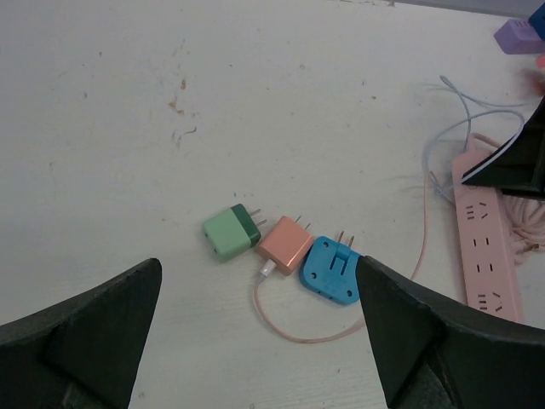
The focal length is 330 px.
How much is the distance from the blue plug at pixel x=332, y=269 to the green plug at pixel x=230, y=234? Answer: 10.7 centimetres.
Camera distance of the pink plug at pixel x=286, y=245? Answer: 31.9 centimetres.
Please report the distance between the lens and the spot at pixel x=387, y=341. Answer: 10.9 centimetres.
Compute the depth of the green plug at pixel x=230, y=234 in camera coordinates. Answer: 31.2 centimetres.
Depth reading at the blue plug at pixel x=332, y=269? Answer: 33.1 centimetres.
